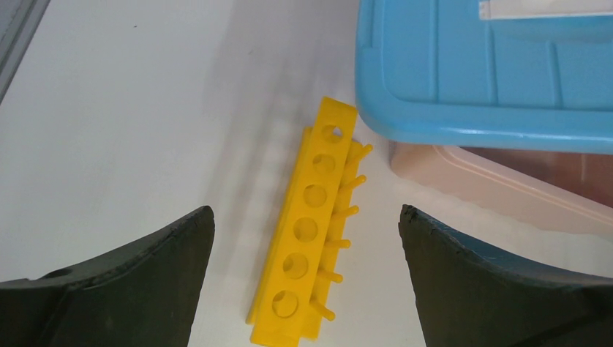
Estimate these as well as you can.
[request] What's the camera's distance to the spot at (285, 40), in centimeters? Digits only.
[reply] 42.5
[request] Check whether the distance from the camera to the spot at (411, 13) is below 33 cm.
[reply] yes
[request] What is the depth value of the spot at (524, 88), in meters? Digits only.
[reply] 0.222
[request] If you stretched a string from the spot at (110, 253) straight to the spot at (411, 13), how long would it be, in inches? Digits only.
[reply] 10.2
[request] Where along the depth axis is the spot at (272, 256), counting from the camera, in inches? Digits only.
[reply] 13.3
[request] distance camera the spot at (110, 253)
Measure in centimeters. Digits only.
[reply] 9.0
